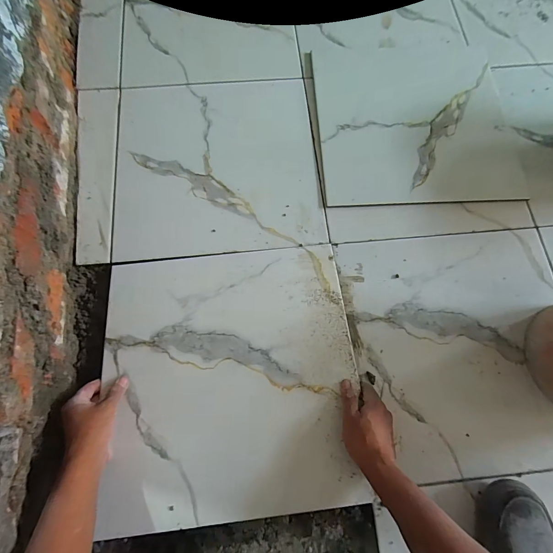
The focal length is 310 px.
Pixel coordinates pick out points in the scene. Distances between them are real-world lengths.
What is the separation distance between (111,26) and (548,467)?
1.233 meters

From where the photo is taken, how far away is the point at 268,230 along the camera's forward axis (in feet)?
1.906

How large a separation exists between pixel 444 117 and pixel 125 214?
68.8cm

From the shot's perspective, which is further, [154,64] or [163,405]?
[154,64]

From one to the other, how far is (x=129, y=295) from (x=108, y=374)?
12.9cm

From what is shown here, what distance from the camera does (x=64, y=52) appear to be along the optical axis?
26.19 inches

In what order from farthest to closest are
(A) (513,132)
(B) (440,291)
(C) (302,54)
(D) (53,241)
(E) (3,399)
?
(C) (302,54) → (A) (513,132) → (B) (440,291) → (D) (53,241) → (E) (3,399)

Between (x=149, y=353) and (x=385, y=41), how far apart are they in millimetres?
865

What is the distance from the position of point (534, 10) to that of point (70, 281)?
1.270 m

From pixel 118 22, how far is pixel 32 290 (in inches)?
27.53

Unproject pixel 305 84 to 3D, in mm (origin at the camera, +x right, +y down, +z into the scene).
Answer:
(64, -431, 691)

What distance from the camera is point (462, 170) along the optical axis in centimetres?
61.5

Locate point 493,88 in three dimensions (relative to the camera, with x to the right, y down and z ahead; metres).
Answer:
(0.491, -0.426, 0.696)

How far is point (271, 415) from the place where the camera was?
0.462m

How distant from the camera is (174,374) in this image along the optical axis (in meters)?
0.476

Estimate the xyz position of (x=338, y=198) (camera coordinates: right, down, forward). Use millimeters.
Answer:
(120, -151, 599)

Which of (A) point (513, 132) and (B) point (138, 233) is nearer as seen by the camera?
(B) point (138, 233)

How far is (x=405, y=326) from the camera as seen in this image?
532mm

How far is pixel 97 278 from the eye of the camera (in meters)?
0.554

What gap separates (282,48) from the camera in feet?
2.384

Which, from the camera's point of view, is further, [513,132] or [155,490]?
[513,132]

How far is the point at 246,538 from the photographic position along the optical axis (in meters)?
0.452

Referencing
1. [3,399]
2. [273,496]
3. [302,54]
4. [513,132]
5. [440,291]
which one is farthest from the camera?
[302,54]
